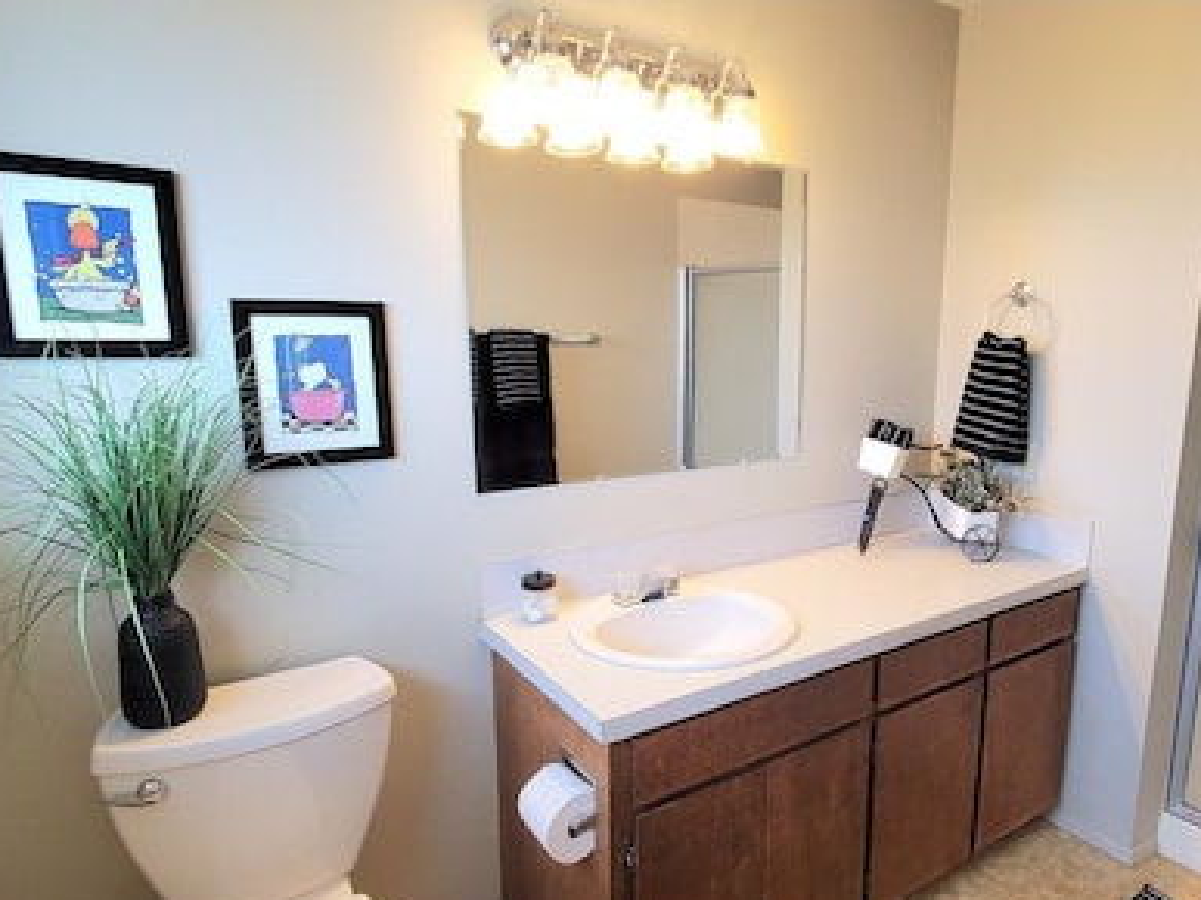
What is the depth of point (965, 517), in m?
2.26
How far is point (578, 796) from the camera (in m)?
1.44
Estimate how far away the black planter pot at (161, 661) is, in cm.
131.0
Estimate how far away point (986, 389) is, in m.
2.27
